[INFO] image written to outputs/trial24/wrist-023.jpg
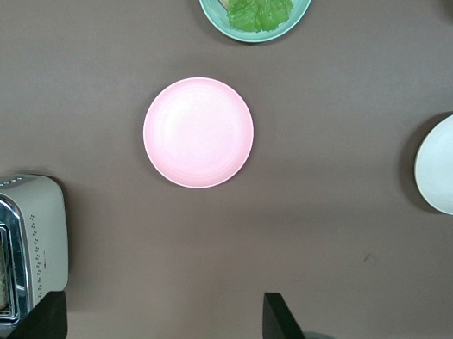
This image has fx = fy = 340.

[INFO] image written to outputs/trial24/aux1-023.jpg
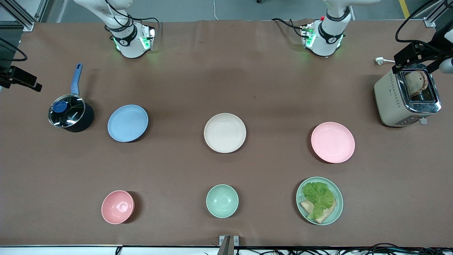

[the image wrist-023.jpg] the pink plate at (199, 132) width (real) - 201 mm.
